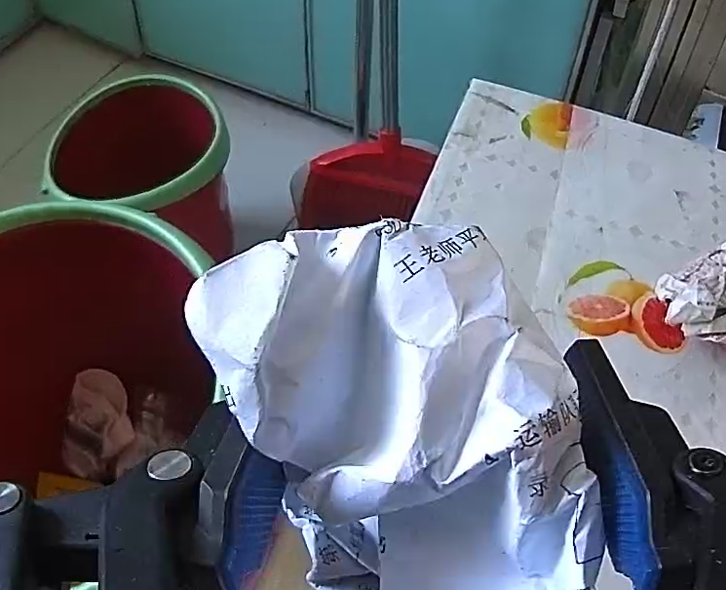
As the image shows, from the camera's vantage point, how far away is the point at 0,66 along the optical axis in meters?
1.21

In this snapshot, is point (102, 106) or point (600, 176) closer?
point (600, 176)

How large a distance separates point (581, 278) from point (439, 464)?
30.2cm

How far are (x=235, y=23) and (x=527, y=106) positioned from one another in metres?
0.72

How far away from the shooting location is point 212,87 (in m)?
1.13

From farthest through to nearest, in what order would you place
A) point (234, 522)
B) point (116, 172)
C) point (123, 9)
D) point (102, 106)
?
point (123, 9) > point (116, 172) > point (102, 106) > point (234, 522)

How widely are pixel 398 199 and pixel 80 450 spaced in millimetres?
526

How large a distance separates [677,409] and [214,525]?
30.1cm

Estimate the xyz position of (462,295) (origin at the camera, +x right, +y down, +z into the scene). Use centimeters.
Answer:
(1.4, 0.0, 8.3)

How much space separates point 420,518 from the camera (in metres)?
0.10

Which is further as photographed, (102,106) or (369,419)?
(102,106)

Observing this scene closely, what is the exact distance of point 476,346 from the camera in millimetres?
80

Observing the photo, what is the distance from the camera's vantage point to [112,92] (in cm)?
75.3

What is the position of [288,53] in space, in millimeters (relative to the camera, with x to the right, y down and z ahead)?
(-133, -406, 958)

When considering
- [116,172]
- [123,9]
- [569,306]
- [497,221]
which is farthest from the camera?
[123,9]

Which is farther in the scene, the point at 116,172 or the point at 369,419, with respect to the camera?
the point at 116,172

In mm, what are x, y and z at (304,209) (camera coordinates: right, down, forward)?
(-83, -120, 839)

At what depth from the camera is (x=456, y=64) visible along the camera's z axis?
0.81 metres

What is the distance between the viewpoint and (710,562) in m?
0.06

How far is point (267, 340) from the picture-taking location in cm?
8.0

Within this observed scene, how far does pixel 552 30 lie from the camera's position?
697 millimetres

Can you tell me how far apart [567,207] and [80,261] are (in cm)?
33.2

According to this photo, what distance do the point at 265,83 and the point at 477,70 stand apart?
0.43 metres
